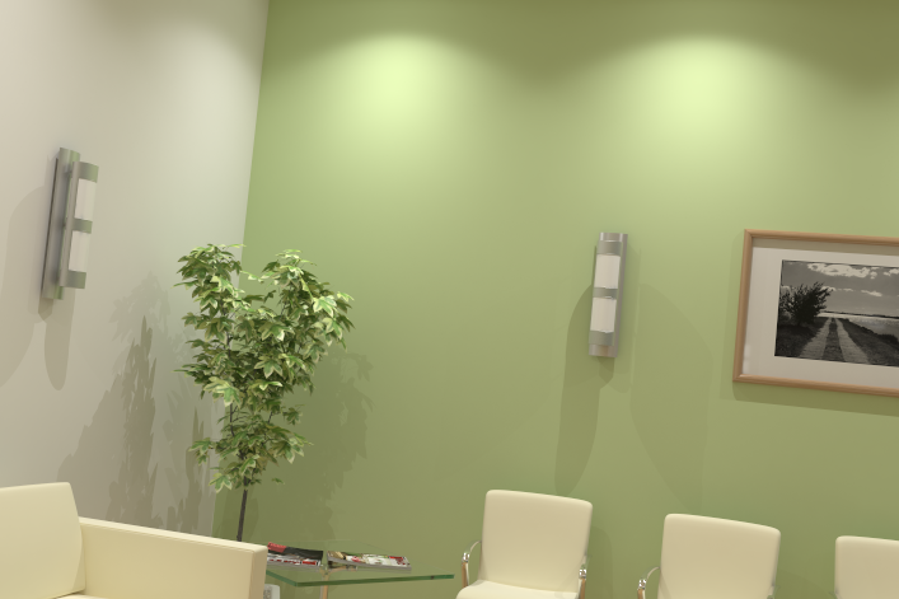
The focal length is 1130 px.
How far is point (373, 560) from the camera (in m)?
4.521
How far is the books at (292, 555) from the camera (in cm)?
444.7
